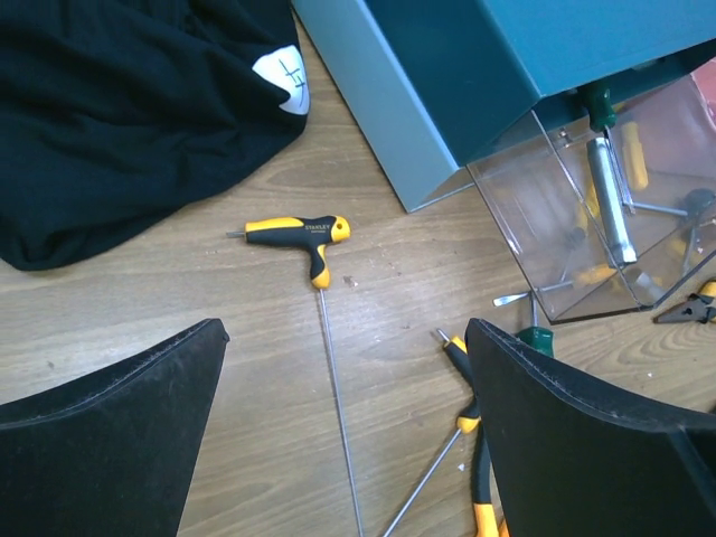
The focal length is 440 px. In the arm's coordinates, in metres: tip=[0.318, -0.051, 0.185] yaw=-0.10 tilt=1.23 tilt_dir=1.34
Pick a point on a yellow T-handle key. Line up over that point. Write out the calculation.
Yellow T-handle key: pixel (286, 232)
Going straight down, the gripper lands at: (267, 377)
Error right in the picture ≈ 0.005 m
Error up in the picture ≈ 0.101 m
Picture right, in the arm's axes = (cos(yaw), sin(yaw)) = (cos(-0.10), sin(-0.10)) = (0.995, -0.100)
Picture up, in the arm's axes = (-sin(yaw), cos(yaw)) = (0.100, 0.995)
Move = error right × picture right + error up × picture up = 0.005 × (0.995, -0.100) + 0.101 × (0.100, 0.995) = (0.015, 0.100) m
Target = tip + move = (0.318, -0.051) + (0.015, 0.100) = (0.333, 0.049) m
Distance to move = √(0.015² + 0.100²) = 0.101 m
Lined up before the move (within 0.02 m)? 0.101 ≥ 0.02, so no
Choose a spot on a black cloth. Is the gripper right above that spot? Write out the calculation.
Black cloth: pixel (138, 112)
Going straight down, the gripper lands at: (267, 377)
Error right in the picture ≈ -0.099 m
Error up in the picture ≈ 0.156 m
Picture right, in the arm's axes = (cos(yaw), sin(yaw)) = (cos(-0.10), sin(-0.10)) = (0.995, -0.100)
Picture up, in the arm's axes = (-sin(yaw), cos(yaw)) = (0.100, 0.995)
Move = error right × picture right + error up × picture up = -0.099 × (0.995, -0.100) + 0.156 × (0.100, 0.995) = (-0.083, 0.165) m
Target = tip + move = (0.318, -0.051) + (-0.083, 0.165) = (0.235, 0.114) m
Distance to move = √((-0.083)² + 0.165²) = 0.185 m
Lined up (within 0.02 m)? 0.185 ≥ 0.02, so no
